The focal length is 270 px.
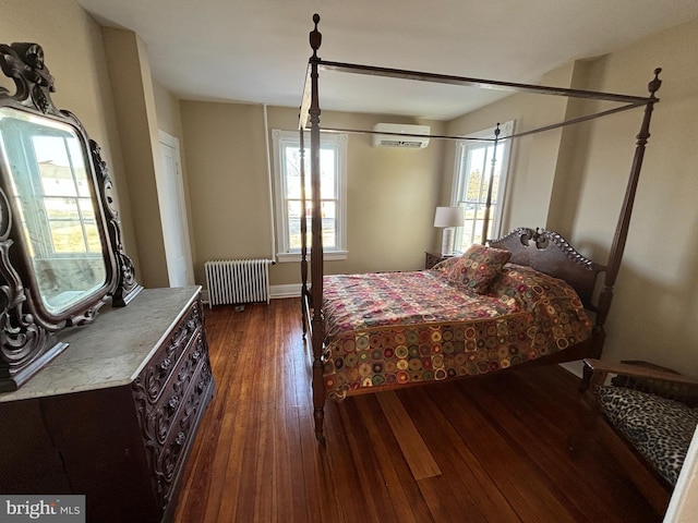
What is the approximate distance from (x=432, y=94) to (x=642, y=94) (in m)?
1.66

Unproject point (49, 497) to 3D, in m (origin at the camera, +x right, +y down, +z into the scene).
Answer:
(-1.12, 0.89, 1.03)

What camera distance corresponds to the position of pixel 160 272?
216 cm

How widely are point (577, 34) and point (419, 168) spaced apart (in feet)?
7.51

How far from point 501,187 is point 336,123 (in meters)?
2.23

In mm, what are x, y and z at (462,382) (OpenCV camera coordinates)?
(939, 1002, 2258)

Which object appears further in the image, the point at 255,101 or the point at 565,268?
the point at 255,101

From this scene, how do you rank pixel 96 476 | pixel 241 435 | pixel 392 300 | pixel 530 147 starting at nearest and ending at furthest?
pixel 96 476, pixel 241 435, pixel 392 300, pixel 530 147

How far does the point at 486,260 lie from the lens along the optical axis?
7.99 feet

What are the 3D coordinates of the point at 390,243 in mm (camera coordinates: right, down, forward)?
(653, -280, 4262)

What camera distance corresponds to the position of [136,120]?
195 cm

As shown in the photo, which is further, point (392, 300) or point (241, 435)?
point (392, 300)

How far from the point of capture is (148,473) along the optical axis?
110 centimetres

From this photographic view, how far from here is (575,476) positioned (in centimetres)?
149

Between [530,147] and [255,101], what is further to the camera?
[255,101]

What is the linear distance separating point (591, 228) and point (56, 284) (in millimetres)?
3471

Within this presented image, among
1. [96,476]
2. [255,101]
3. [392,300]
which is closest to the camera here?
[96,476]

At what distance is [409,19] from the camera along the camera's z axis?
1702 mm

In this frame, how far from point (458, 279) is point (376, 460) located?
165 cm

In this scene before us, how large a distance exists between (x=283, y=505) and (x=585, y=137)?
3338mm

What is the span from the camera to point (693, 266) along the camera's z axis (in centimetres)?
171

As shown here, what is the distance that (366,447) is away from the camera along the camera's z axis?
167 centimetres

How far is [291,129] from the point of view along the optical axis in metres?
3.57
